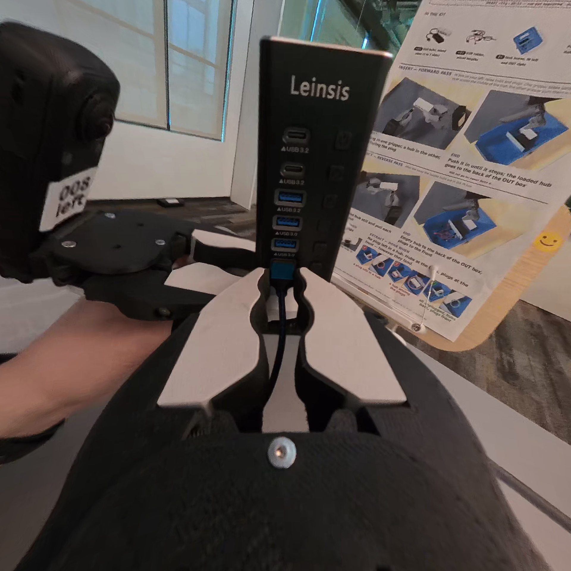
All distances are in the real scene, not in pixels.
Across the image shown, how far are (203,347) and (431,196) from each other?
0.392m

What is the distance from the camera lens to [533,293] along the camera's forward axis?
299.4 cm

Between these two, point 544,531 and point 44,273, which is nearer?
point 44,273

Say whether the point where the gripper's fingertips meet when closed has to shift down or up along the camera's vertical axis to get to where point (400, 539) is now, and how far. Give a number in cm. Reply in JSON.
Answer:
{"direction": "down", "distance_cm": 4.9}

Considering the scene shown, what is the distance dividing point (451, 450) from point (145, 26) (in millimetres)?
3307

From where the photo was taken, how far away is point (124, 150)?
234.2cm

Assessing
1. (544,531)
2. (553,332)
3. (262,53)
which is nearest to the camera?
(262,53)

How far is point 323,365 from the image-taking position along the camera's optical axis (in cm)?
7.3

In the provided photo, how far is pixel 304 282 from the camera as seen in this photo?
0.114 metres

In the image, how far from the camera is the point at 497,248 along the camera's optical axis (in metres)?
0.313

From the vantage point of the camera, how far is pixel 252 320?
0.309ft

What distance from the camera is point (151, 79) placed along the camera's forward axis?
2286 mm

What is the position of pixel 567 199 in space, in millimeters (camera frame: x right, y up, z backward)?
(326, 99, -277)

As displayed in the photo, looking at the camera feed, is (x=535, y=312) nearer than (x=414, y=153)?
No

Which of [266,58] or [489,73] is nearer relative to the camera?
[266,58]

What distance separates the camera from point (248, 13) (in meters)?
2.564

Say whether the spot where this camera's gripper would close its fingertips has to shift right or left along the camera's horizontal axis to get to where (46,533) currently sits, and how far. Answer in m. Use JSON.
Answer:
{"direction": "left", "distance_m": 0.042}

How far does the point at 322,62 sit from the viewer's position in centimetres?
9.4

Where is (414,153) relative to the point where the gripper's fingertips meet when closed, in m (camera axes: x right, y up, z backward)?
(0.194, 0.191, -0.215)

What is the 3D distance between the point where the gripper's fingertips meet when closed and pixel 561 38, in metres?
0.442

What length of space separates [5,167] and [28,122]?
2.3 centimetres

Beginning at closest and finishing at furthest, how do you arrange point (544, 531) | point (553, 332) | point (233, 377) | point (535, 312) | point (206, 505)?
point (206, 505)
point (233, 377)
point (544, 531)
point (553, 332)
point (535, 312)

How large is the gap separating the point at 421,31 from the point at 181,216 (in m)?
2.695

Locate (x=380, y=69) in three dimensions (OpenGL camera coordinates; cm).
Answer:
(3.8, 8.5, -9.5)

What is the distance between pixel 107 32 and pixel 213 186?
5.193 feet

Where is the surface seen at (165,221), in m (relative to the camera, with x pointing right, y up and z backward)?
(-0.084, 0.045, -0.168)

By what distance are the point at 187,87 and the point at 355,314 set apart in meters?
3.415
